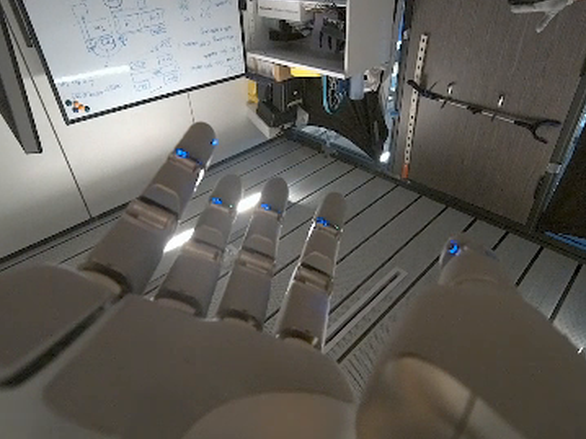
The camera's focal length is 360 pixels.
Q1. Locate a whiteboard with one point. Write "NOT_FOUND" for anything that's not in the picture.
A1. (126, 12)

